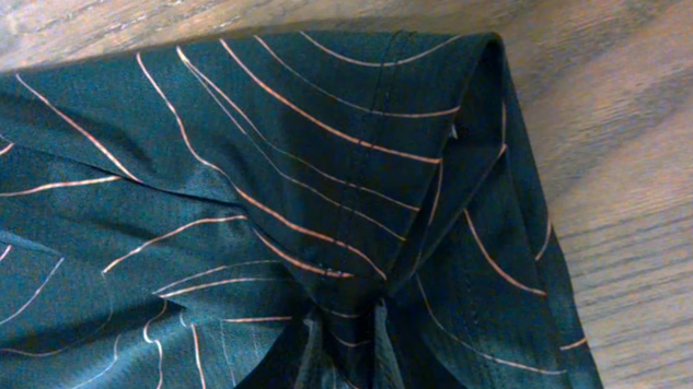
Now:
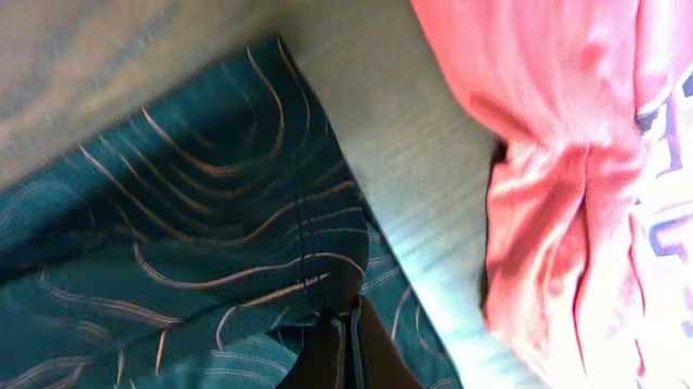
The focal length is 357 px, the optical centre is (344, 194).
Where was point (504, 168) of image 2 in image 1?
out of view
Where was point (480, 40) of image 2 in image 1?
out of view
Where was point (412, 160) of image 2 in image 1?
out of view
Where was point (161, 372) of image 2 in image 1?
out of view
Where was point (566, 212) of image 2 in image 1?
out of view
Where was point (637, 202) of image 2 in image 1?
out of view
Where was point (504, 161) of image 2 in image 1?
out of view
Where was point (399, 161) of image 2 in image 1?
out of view
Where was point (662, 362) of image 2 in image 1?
out of view
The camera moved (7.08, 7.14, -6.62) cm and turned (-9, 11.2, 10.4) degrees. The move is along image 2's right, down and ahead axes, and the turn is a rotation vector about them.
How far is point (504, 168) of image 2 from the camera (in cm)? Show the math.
In image 1: out of view, so can't triangulate
Estimated depth ~ 18.3 cm
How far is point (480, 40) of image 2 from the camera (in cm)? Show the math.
In image 1: out of view, so can't triangulate
Estimated depth ~ 16.2 cm
